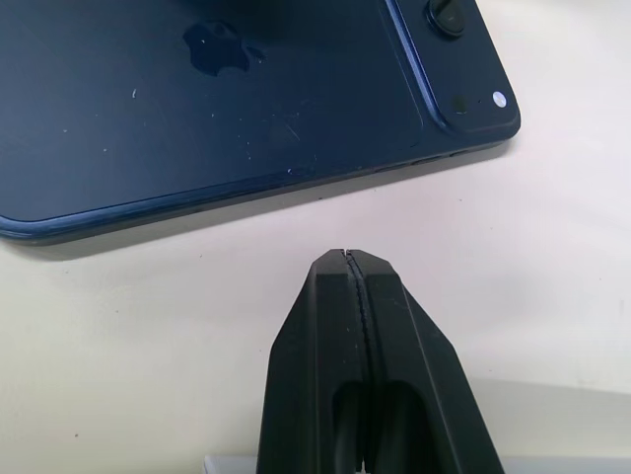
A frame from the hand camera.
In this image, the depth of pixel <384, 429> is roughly 2.3 inches.
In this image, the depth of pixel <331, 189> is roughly 4.9 inches.
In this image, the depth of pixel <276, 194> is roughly 4.6 inches.
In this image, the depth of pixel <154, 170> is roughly 3.9 inches.
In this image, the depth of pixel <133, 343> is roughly 3.8 inches.
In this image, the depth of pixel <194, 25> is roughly 4.4 inches.
